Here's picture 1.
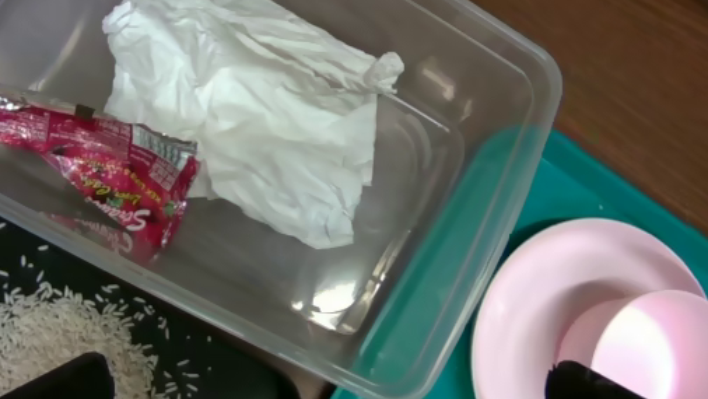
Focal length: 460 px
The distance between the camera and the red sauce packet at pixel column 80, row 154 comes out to 249 millimetres.
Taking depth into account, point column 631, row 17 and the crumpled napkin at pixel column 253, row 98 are 314 millimetres apart.
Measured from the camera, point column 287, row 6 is 284 millimetres away.
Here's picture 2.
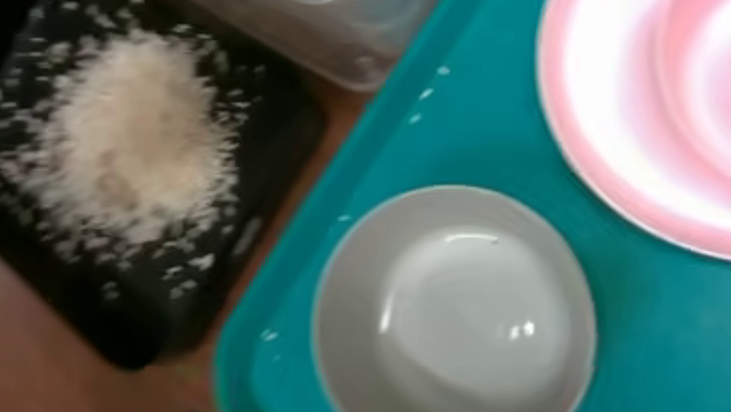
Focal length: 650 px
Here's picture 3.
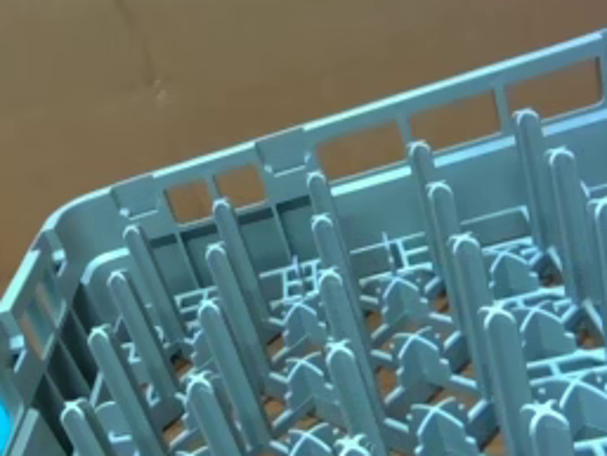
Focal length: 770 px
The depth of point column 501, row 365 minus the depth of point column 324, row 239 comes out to -92 millimetres.
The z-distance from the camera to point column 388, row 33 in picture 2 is 349 millimetres.
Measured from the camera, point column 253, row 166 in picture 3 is 492 millimetres away.
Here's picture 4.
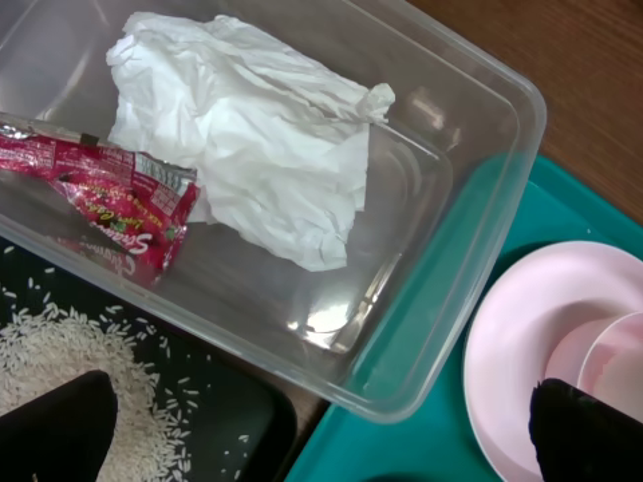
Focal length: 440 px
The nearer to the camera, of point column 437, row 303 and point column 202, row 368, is point column 437, row 303.
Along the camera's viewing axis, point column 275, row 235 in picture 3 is 469 millimetres out.
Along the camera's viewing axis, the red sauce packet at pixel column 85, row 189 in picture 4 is 258 millimetres out.
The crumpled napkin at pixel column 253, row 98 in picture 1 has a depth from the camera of 273 millimetres.
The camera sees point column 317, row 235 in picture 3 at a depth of 371 millimetres.
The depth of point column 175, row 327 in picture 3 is 451 millimetres.
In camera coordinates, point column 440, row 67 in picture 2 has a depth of 340 millimetres.
